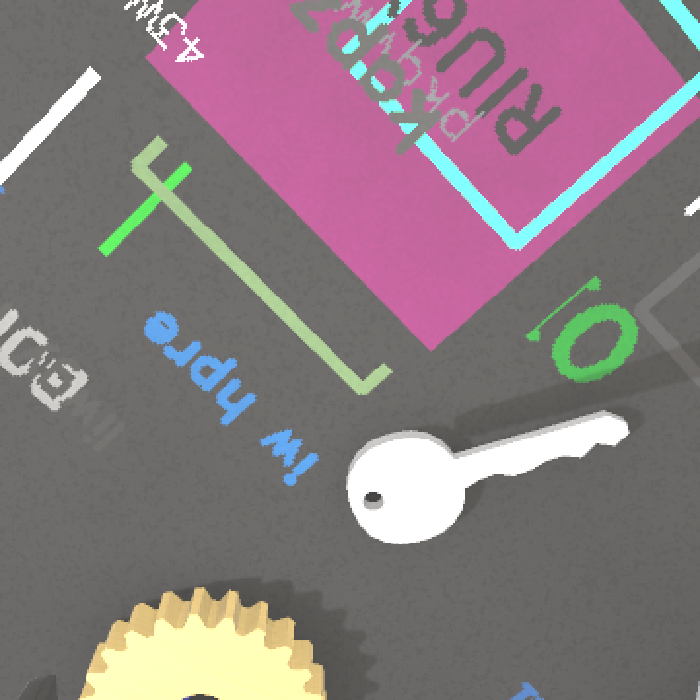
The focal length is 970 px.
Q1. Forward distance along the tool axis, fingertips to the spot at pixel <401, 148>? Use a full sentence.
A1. Along where the gripper points, the separation between its tips and the spot at pixel <401, 148> is 5.2cm.

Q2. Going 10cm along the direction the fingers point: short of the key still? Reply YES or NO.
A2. NO

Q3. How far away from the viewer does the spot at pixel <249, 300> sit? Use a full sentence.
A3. The distance between the lens and the spot at pixel <249, 300> is 17.3cm.

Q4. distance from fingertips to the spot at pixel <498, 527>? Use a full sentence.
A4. The Euclidean distance from the gripper fingertips to the spot at pixel <498, 527> is 5.9cm.

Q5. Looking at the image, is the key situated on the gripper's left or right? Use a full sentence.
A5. With the gripper as reference, the key sits to the right.

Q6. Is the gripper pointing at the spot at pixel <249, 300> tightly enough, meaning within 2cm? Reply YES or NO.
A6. NO

